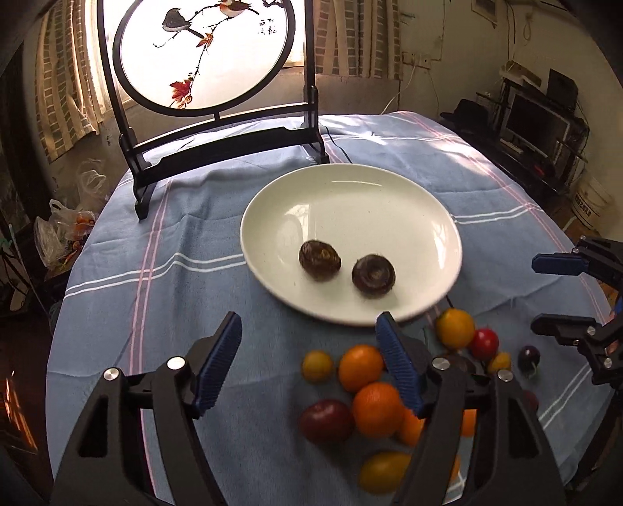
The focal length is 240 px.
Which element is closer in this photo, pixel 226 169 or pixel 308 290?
pixel 308 290

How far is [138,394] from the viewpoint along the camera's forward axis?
0.057m

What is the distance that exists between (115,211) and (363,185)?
0.450 metres

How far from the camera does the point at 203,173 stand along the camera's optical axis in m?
0.401

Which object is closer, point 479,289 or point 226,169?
point 479,289

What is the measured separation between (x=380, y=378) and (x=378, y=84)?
122.4 centimetres

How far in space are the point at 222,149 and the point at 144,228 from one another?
0.633 ft

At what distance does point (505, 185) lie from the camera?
368 mm

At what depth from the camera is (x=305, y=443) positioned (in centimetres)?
14.1

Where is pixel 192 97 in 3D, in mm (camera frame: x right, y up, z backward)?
(-189, 257, -292)

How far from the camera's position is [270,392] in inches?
6.71

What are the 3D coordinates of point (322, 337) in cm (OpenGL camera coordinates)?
(1.2, -7.3, -20.5)

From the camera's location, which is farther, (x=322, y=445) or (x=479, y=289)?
(x=479, y=289)

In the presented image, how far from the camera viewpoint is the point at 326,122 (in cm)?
55.8

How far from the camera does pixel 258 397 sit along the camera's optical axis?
168 mm

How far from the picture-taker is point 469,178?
0.389m

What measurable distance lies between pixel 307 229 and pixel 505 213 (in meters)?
0.365
